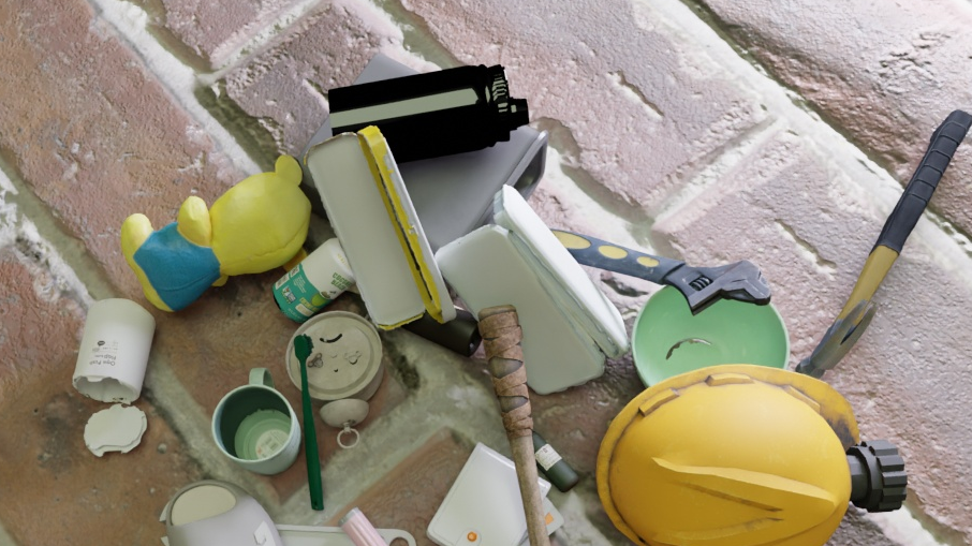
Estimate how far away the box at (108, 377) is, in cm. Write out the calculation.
Opposite edges: (115, 297), (101, 457)
Real span across the line of sight ≈ 17.7 cm
Span in the image = sqrt((115 - 101)^2 + (457 - 297)^2) = 161 px
Focal length ≈ 980 px
Depth = focal length * real span / span in the image = 980 * 17.7 / 161 = 107.7 cm
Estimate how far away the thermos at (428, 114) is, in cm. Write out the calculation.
Opposite edges: (330, 133), (526, 100)
Real span across the line of sight ≈ 20.4 cm
Span in the image = sqrt((526 - 330)^2 + (133 - 100)^2) = 199 px
Depth = focal length * real span / span in the image = 980 * 20.4 / 199 = 100.5 cm
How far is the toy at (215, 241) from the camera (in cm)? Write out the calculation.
Opposite edges: (133, 272), (310, 202)
Real span across the line of sight ≈ 20.8 cm
Span in the image = sqrt((310 - 133)^2 + (272 - 202)^2) = 190 px
Depth = focal length * real span / span in the image = 980 * 20.8 / 190 = 107.3 cm
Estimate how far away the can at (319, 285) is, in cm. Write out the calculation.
Opposite edges: (276, 304), (348, 260)
Real span across the line of sight ≈ 9.2 cm
Span in the image = sqrt((348 - 276)^2 + (304 - 260)^2) = 84 px
Depth = focal length * real span / span in the image = 980 * 9.2 / 84 = 107.3 cm
